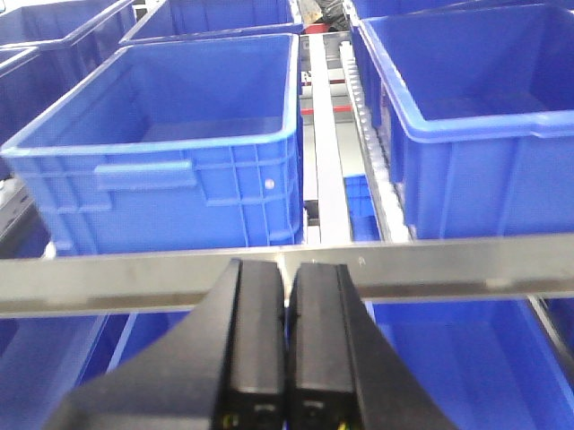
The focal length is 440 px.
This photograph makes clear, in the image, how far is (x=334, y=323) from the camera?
3.61 inches

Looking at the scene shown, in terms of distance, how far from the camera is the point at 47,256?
1.915ft

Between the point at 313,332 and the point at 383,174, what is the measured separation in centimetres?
62.3

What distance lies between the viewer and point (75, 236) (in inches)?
21.64

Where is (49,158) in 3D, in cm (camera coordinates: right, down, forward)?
(-24.4, -4.0, 48.1)

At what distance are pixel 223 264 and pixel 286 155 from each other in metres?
0.15

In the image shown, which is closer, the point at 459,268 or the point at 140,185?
the point at 140,185

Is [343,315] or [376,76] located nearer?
[343,315]

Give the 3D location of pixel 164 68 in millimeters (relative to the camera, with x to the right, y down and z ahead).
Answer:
(-209, -236, 829)

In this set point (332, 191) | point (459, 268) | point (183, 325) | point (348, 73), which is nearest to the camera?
point (183, 325)

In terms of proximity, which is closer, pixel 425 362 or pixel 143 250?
pixel 143 250

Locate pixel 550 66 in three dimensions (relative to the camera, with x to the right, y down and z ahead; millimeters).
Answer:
(487, -229, 793)

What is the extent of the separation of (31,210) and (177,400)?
73.0cm

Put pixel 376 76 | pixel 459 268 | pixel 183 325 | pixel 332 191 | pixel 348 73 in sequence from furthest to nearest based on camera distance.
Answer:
pixel 348 73, pixel 376 76, pixel 332 191, pixel 459 268, pixel 183 325

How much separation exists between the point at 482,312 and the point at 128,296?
74.9 centimetres

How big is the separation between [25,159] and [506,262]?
1.821 feet

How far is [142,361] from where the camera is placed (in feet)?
0.24

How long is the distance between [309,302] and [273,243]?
17.45 inches

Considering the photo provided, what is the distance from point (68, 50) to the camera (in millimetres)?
937

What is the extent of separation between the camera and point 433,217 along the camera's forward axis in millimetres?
502

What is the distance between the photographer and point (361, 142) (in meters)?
0.79

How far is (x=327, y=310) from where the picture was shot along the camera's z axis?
0.10 metres

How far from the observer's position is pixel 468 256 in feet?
1.72
